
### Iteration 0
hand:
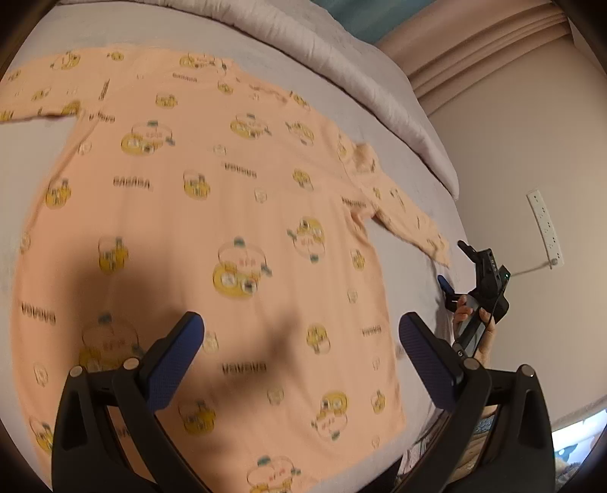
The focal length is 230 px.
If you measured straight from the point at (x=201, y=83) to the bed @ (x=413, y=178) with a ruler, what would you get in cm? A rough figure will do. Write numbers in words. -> Fifty-two centimetres

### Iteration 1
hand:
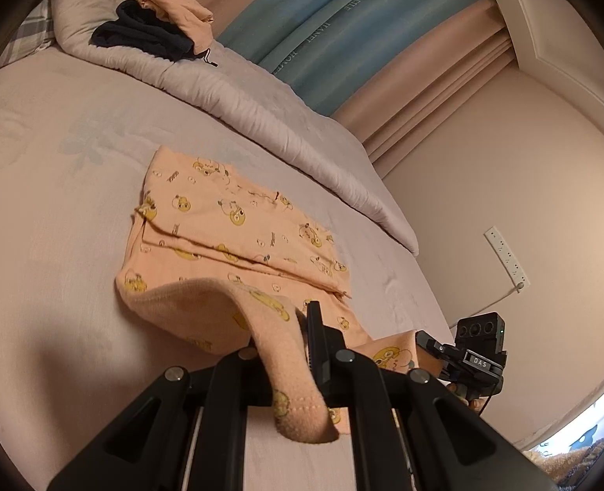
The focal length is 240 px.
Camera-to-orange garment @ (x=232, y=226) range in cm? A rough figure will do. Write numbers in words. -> Thirty centimetres
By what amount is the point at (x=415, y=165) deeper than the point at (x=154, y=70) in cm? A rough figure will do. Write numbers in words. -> One hundred twenty-one centimetres
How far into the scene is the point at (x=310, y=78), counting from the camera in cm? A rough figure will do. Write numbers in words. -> One hundred twelve centimetres
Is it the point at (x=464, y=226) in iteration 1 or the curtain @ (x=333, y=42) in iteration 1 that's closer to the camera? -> The curtain @ (x=333, y=42) in iteration 1
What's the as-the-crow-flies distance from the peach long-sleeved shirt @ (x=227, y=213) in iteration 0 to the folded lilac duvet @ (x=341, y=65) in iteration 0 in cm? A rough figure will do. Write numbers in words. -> Forty-six centimetres
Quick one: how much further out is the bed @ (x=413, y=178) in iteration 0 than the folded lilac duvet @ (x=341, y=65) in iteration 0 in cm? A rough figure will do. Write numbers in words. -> Fourteen centimetres
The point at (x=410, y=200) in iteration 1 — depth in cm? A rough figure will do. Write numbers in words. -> One hundred fifty-two centimetres
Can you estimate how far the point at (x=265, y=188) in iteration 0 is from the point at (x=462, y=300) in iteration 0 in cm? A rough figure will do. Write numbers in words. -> Thirty-eight centimetres
